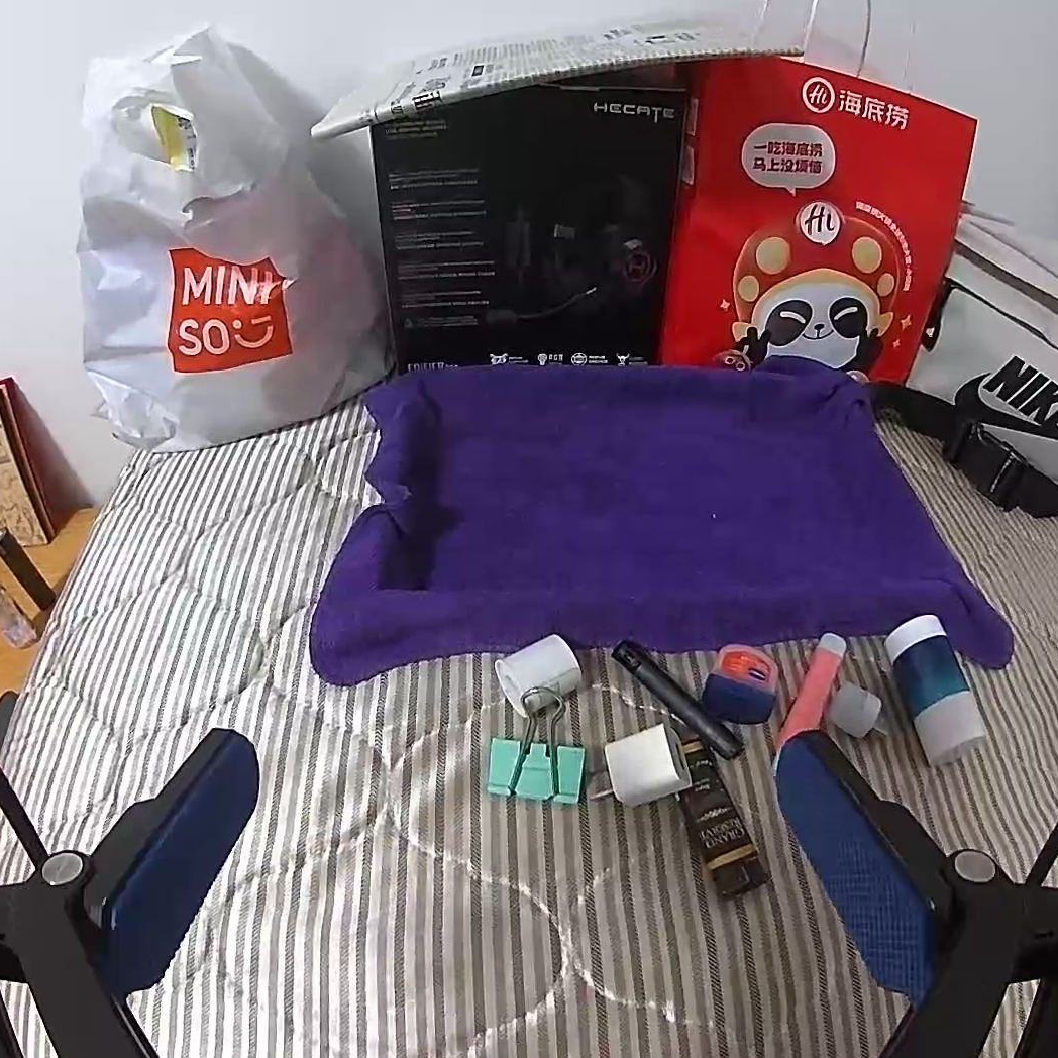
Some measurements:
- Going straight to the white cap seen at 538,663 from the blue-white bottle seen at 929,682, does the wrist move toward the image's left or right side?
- Left.
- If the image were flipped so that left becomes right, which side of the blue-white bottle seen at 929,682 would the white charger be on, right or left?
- Right.
